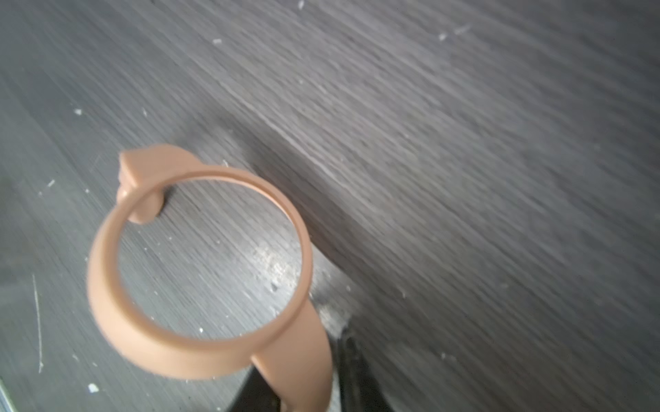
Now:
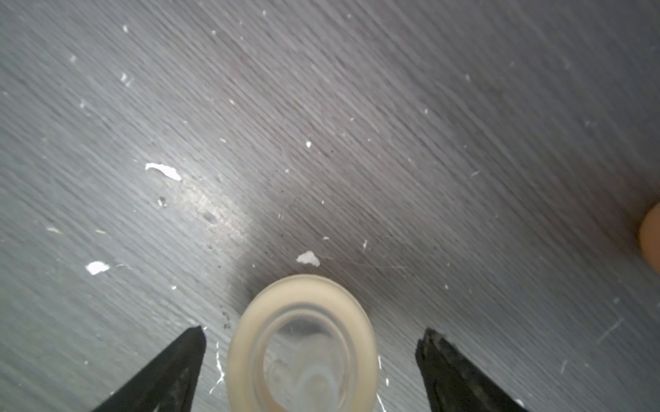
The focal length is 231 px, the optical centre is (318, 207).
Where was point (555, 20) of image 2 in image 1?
[387, 256]
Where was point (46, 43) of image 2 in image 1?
[82, 252]
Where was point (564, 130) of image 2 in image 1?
[423, 363]
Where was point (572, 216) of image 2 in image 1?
out of view
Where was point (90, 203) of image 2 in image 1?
[97, 346]
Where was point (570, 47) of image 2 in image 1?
[408, 281]
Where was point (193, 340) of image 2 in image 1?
on the gripper
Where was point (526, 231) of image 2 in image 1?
out of view
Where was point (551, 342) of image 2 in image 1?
out of view
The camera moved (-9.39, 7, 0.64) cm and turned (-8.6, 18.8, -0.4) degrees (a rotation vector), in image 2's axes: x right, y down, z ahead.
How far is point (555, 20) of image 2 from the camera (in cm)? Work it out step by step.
Same point in image 1: (387, 256)
Lens distortion: small, but non-square pixels can throw off triangulation
Estimated depth ≈ 8.8 cm
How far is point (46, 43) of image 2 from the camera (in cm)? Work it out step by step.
Same point in image 1: (82, 252)
Lens distortion: small, but non-square pixels can throw off triangulation
Estimated depth ≈ 9.3 cm
